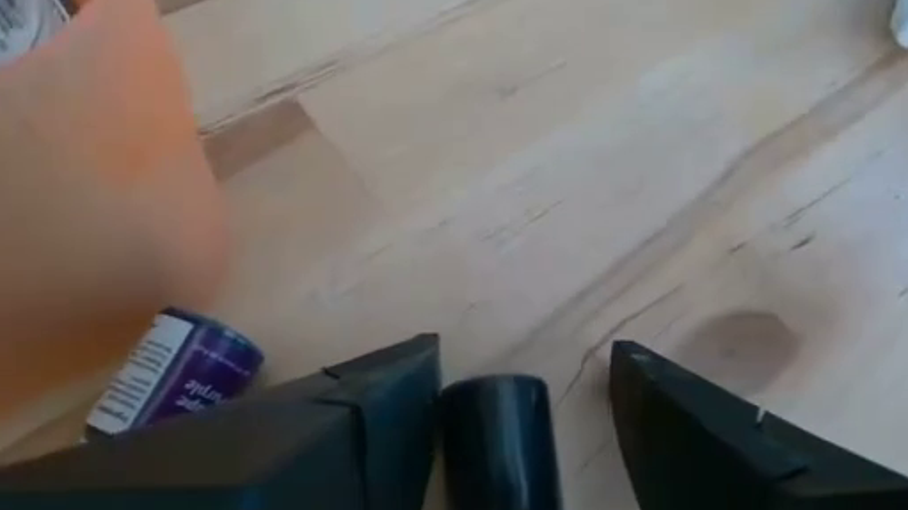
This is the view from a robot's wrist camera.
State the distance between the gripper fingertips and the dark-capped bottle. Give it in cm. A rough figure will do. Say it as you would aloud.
Three centimetres.

